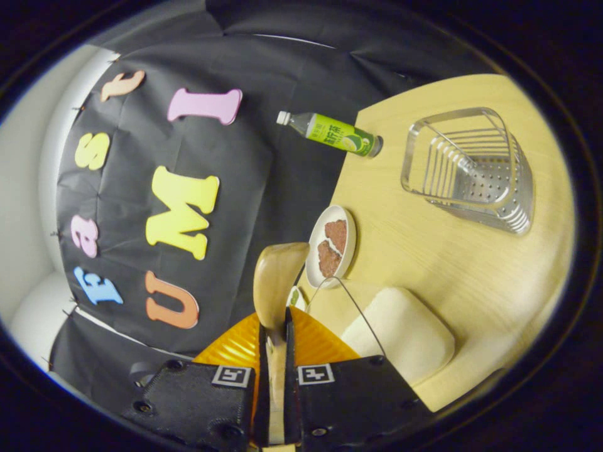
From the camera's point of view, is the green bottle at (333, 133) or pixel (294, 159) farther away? Pixel (294, 159).
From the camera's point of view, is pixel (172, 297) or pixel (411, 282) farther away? Pixel (172, 297).
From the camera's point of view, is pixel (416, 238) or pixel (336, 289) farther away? Pixel (336, 289).
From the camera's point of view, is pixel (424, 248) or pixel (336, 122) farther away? Pixel (336, 122).
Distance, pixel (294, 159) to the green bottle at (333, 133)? 32.4 cm.
